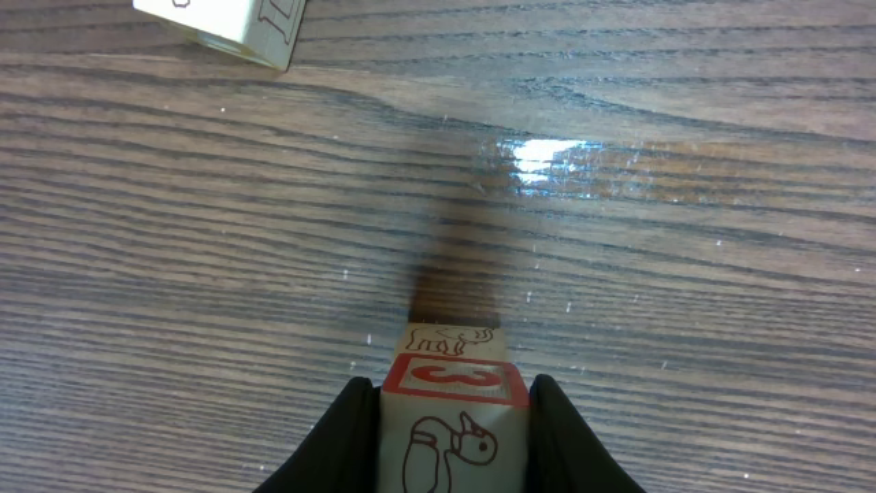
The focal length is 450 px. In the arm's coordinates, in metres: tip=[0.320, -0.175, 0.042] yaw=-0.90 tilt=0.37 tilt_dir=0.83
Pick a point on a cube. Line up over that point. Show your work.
Cube: at (455, 399)
Spot straight below the gripper: (435, 404)
Error right in the picture ≈ 0.004 m
Error up in the picture ≈ 0.007 m
Picture right, in the arm's axes = (cos(yaw), sin(yaw)) = (cos(-0.90), sin(-0.90)) = (0.622, -0.783)
Picture up, in the arm's axes = (-sin(yaw), cos(yaw)) = (0.783, 0.622)
Move = error right × picture right + error up × picture up = 0.004 × (0.622, -0.783) + 0.007 × (0.783, 0.622) = (0.008, 0.001) m
Target = tip + move = (0.320, -0.175) + (0.008, 0.001) = (0.328, -0.174) m
Length of the move = √(0.008² + 0.001²) = 0.008 m
Lined up to begin with (within 0.02 m)? 0.008 < 0.02, so yes
